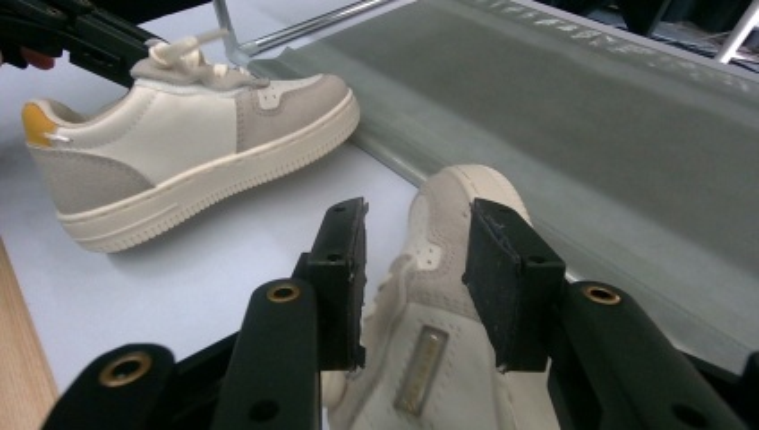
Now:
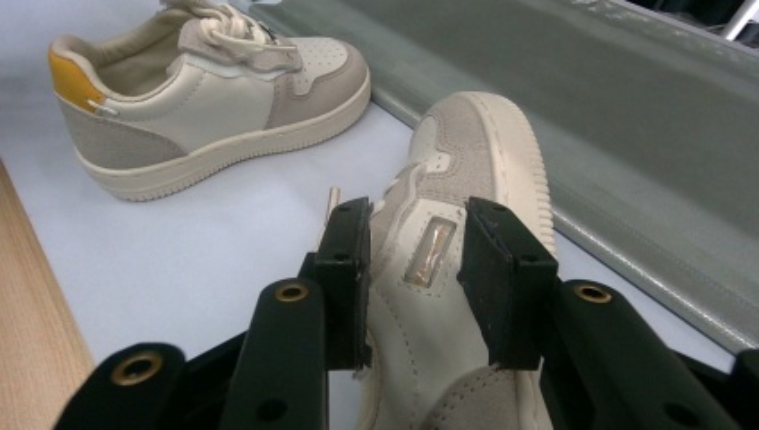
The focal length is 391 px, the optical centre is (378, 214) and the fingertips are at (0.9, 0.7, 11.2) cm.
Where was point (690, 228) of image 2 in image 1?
[717, 286]
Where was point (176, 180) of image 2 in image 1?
[148, 219]
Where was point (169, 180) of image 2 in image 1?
[140, 219]
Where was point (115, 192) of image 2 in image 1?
[88, 243]
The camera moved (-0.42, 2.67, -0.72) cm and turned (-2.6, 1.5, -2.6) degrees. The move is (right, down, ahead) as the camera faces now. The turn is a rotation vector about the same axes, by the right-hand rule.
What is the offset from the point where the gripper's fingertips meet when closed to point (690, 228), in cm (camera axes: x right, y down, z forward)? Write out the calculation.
Same point in image 1: (717, 286)
Lens distortion: small
With the camera's turn undone = (717, 286) rotated by (2.6, -1.5, 2.6) degrees = (694, 281)
Shift in y = 281 - 228 = 53 px
Pixels from centre = 281 - 214 = 67 px
Depth = (focal length * move down - pixels from centre * move ahead) / shift = (391 * 2.67 - 67 * (-0.72)) / 53 = (1043.97 - (-48.24)) / 53 = 1092.21 / 53 = 20.6 cm
Right of the camera: about 16.6 cm
Down from the camera: about 0.7 cm
Offset = (right, down, depth) - fingertips = (16.6, 0.7, 20.6) - (0.9, 0.7, 11.2) = (15.7, 0.0, 9.4) cm
If I closed now, would that point be between the fingertips? no
